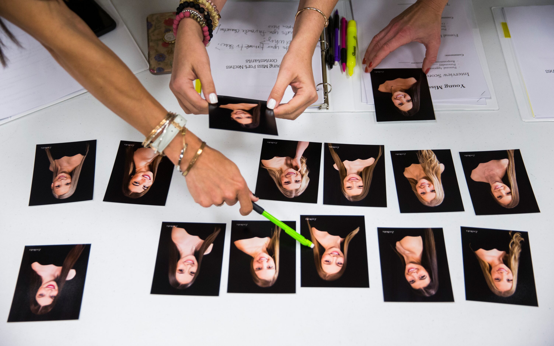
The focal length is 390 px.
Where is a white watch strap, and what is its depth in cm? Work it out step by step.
Pixel: (168, 134)
Opposite edges: (155, 150), (183, 117)
Size in pixels = √((183 − 155)² + (150 − 117)²) = 43 px
Real size ≈ 5.9 cm
Distance from the camera = focal length × real size ÷ size in pixels = 390 × 5.9 ÷ 43 = 53.5 cm
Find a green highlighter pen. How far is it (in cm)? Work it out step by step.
Pixel: (283, 226)
Opposite edges: (252, 204), (313, 247)
Size in pixels = √((313 − 252)² + (247 − 204)²) = 75 px
Real size ≈ 11.1 cm
Distance from the camera = focal length × real size ÷ size in pixels = 390 × 11.1 ÷ 75 = 57.7 cm
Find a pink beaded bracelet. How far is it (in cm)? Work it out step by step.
Pixel: (196, 18)
Opposite edges: (177, 14), (209, 34)
Size in pixels = √((209 − 177)² + (34 − 14)²) = 38 px
Real size ≈ 6.1 cm
Distance from the camera = focal length × real size ÷ size in pixels = 390 × 6.1 ÷ 38 = 62.6 cm
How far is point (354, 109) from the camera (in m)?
0.698
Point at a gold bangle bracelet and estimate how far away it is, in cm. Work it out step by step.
Pixel: (194, 159)
Opposite edges: (183, 176), (205, 141)
Size in pixels = √((205 − 183)² + (176 − 141)²) = 41 px
Real size ≈ 5.6 cm
Distance from the camera = focal length × real size ÷ size in pixels = 390 × 5.6 ÷ 41 = 53.3 cm
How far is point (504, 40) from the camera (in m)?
0.760
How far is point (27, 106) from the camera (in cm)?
70.0
